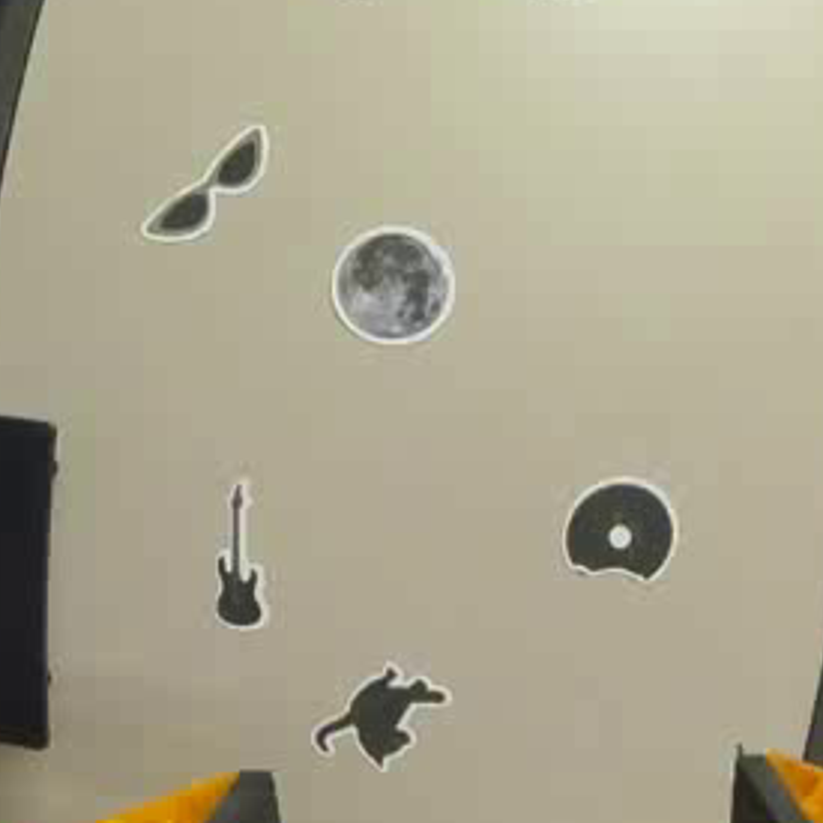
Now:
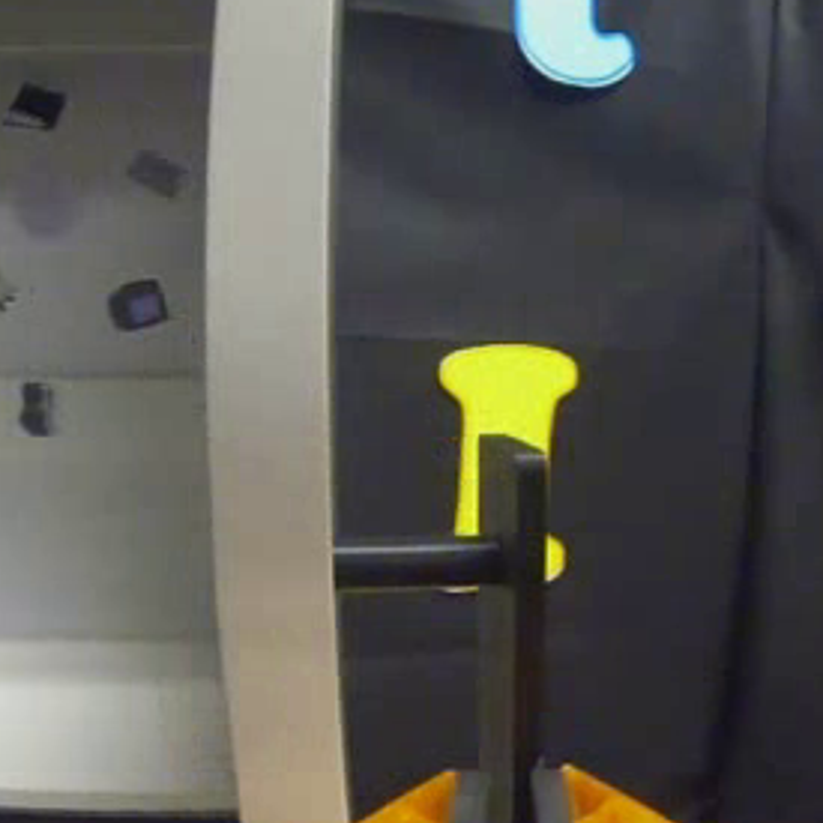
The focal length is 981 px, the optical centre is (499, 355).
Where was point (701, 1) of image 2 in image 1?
out of view
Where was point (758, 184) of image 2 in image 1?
out of view
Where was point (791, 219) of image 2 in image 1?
out of view
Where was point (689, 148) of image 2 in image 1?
out of view
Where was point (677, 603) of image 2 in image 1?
out of view
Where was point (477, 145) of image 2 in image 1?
hidden
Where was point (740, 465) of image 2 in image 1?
out of view
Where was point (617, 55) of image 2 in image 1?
out of view
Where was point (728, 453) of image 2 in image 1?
out of view
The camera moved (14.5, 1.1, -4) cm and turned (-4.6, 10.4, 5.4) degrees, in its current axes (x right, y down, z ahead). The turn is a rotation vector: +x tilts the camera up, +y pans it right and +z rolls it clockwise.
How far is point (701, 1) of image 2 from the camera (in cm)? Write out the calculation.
Same point in image 1: out of view, so can't triangulate
Depth ≈ 98.1 cm
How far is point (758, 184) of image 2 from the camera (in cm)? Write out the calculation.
Same point in image 1: out of view, so can't triangulate
Depth ≈ 100.8 cm
